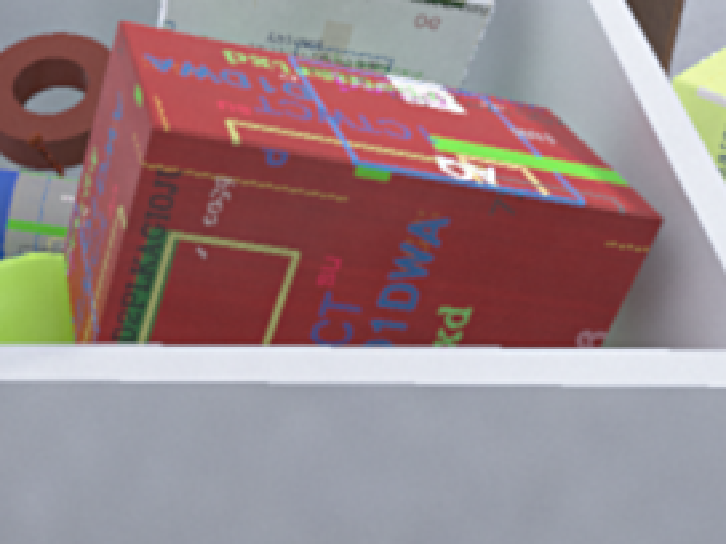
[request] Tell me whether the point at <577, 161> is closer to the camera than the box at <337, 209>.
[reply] no
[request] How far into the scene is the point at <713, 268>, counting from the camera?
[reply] 27.1 cm
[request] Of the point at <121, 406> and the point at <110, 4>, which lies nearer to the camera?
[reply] the point at <121, 406>
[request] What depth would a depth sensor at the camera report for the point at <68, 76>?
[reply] 48.7 cm
